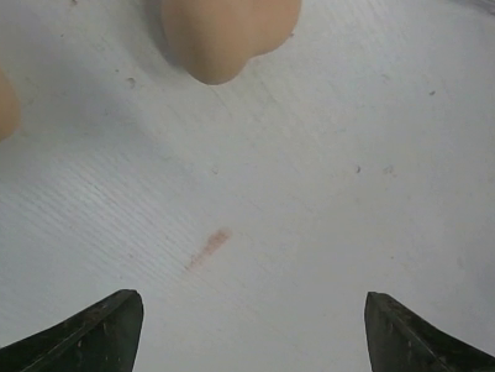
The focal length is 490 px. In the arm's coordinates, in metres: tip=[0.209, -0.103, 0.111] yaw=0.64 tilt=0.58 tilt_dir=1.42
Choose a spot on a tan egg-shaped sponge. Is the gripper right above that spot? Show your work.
Tan egg-shaped sponge: at (232, 16)
Where the gripper would land: (171, 194)
Gap right in the image ≈ 0.021 m
Gap up in the image ≈ 0.077 m
Image right, in the arm's axes = (cos(yaw), sin(yaw)) = (cos(0.64), sin(0.64)) = (0.802, 0.597)
Image up, in the arm's axes = (-sin(yaw), cos(yaw)) = (-0.597, 0.802)
Move = gap right × image right + gap up × image up = 0.021 × (0.802, 0.597) + 0.077 × (-0.597, 0.802) = (-0.029, 0.074) m
Goal = tip + move = (0.209, -0.103) + (-0.029, 0.074) = (0.180, -0.029) m
Length of the move = √((-0.029)² + 0.074²) = 0.079 m
Lined up (within 0.02 m)? 0.079 ≥ 0.02, so no
